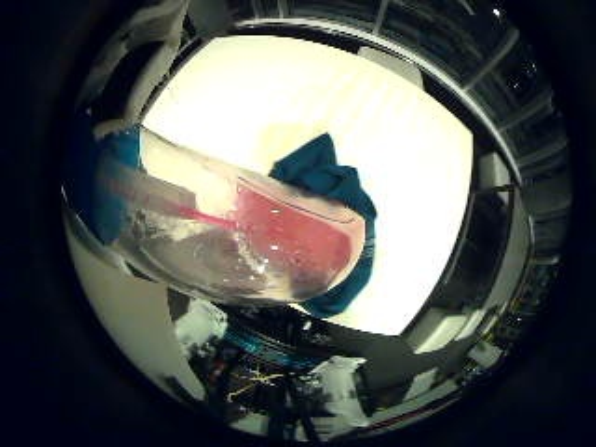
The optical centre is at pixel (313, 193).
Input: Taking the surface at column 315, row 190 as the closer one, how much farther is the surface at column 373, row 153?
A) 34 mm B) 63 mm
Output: B
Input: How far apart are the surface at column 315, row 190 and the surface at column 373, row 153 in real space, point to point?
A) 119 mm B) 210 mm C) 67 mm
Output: B
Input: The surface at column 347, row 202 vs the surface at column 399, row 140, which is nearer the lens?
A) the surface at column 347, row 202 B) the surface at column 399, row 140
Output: A
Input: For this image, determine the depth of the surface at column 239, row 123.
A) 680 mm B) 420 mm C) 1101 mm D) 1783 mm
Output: B
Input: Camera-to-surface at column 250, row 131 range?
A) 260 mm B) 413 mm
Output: B
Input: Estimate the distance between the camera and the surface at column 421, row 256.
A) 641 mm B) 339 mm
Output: B
